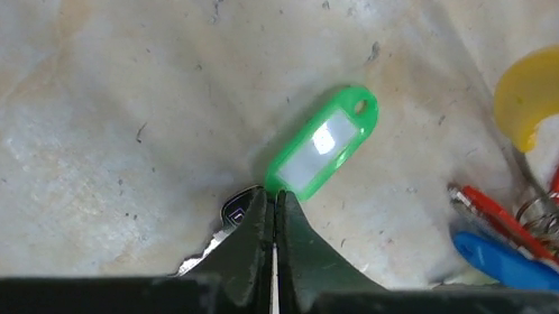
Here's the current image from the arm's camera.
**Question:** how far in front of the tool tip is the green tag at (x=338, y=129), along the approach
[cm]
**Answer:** 1.8 cm

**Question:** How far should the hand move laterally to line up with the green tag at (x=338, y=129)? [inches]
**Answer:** Right by 0.8 in

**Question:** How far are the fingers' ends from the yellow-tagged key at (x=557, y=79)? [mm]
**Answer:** 88 mm

